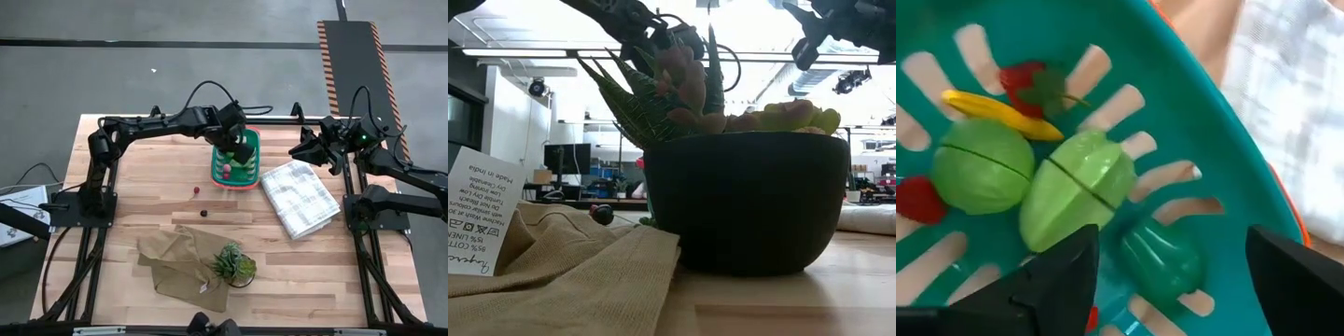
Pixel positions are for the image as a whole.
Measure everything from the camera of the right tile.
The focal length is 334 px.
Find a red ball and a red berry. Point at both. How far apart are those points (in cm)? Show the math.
Red ball: pixel (916, 199), depth ≈ 17.2 cm
Red berry: pixel (1029, 83), depth ≈ 18.5 cm
Difference in the image plane ≈ 8.4 cm
Depth difference = 18.5 − 17.2 = 1.3 cm
Total distance = √(difference in the image plane² + depth difference²) = √(8.4² + 1.3²) = 8.5 cm
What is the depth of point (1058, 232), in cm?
18.3
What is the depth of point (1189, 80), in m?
0.145
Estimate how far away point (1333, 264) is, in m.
0.077
